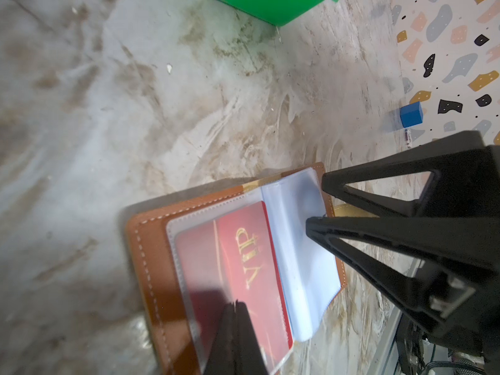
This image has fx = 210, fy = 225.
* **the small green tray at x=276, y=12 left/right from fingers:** 2.9 centimetres right
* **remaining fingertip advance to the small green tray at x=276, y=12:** 11.9 centimetres
